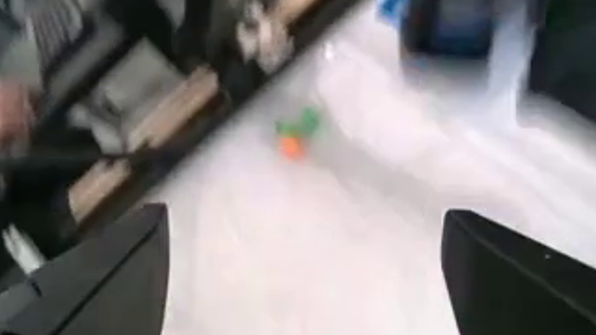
Could you estimate how far the spot at 377,153 is from the camera? Roughly is fine. About 24 in.
depth of the spot at 487,138
Roughly is fine. About 21 in.
Quick one: depth of the spot at 589,222? Roughly is fine. About 17 in.
Please report the distance between the lens and the spot at 81,23. Roughly is fine. About 44 in.
For the spot at 250,226 and the spot at 157,123, which is farther from the camera? The spot at 157,123.
